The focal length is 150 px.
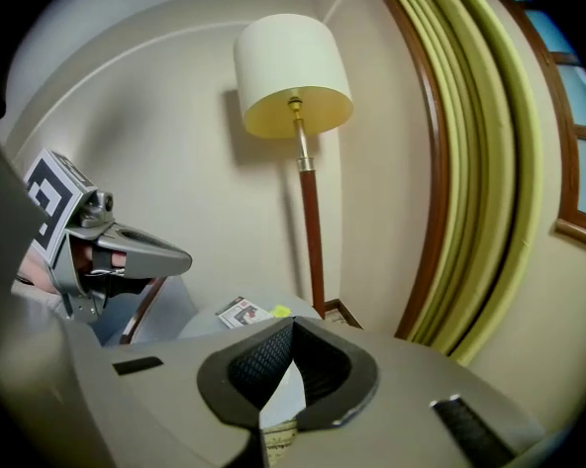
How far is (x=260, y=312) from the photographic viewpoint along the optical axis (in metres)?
0.45

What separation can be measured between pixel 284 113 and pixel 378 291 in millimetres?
936

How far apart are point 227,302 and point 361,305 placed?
78.5 centimetres

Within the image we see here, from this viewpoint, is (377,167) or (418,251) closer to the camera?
(418,251)

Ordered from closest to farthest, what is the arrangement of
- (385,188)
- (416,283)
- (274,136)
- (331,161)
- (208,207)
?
(416,283) → (385,188) → (274,136) → (208,207) → (331,161)

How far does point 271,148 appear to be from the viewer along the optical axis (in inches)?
29.25

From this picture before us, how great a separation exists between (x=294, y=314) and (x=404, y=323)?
48.5cm

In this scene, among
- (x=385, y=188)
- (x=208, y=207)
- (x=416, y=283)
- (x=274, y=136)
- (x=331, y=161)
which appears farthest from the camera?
(x=331, y=161)

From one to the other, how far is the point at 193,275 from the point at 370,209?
42.45 inches

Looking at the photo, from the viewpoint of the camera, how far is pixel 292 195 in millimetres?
845

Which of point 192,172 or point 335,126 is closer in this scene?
point 335,126

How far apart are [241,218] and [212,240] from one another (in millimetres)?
214

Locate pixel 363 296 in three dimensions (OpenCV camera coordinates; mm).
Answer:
(432, 378, 818)

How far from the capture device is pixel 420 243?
1.439 feet

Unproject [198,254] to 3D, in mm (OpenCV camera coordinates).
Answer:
(-557, 119, 788)

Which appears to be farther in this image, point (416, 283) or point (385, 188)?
point (385, 188)

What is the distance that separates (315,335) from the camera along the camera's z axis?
77 millimetres

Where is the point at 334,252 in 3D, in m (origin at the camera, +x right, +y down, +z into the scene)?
(0.289, 0.132, 1.022)

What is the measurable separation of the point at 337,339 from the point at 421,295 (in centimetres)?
60.8

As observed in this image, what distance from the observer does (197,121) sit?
1.958ft

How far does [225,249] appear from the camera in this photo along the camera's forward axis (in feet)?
2.70

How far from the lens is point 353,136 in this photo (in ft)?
2.21

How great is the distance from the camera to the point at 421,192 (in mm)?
408
